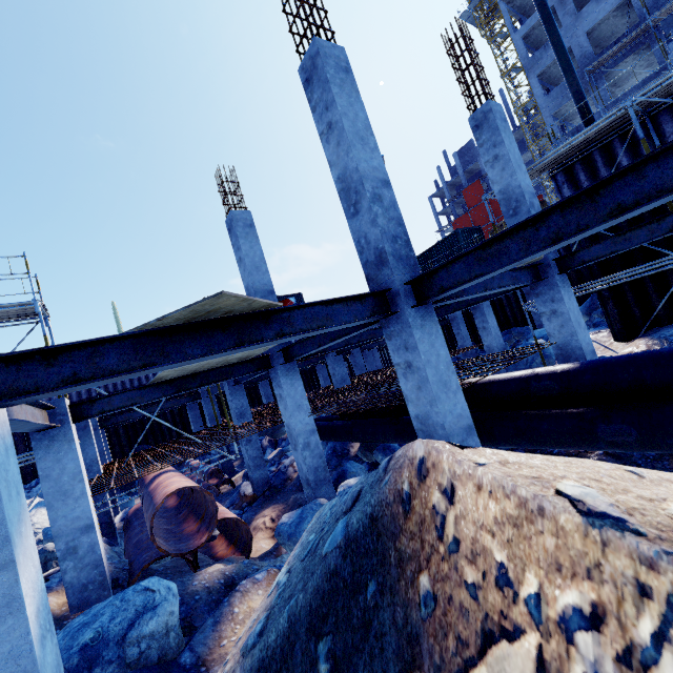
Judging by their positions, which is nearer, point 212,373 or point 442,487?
point 442,487

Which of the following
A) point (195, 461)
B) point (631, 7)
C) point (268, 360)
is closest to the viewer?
point (268, 360)

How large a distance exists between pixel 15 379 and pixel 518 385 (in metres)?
6.93

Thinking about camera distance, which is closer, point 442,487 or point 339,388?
point 442,487

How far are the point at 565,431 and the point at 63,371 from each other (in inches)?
260

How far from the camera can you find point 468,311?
77.9 ft

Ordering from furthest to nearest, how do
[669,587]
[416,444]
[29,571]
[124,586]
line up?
[124,586]
[29,571]
[416,444]
[669,587]

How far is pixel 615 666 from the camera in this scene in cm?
65

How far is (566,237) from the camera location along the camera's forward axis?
3344mm

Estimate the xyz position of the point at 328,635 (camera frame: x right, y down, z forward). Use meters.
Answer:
(-0.03, 0.97, 1.09)

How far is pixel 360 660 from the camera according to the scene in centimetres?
100

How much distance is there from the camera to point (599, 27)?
2827 cm

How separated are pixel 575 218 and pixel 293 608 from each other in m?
3.84

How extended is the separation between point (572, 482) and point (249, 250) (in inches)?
371

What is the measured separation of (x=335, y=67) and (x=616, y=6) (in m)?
36.7

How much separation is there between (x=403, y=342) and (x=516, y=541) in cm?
426

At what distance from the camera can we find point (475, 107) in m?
8.45

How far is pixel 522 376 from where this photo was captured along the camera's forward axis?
6.23m

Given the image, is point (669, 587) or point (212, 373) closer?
point (669, 587)

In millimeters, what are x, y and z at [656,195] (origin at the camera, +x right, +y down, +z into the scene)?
(2641, -1167, 2775)

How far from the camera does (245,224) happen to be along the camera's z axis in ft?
31.2

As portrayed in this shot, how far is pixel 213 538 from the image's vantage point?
31.9 feet

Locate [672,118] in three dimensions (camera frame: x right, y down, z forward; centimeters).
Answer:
(880, -571, 881)
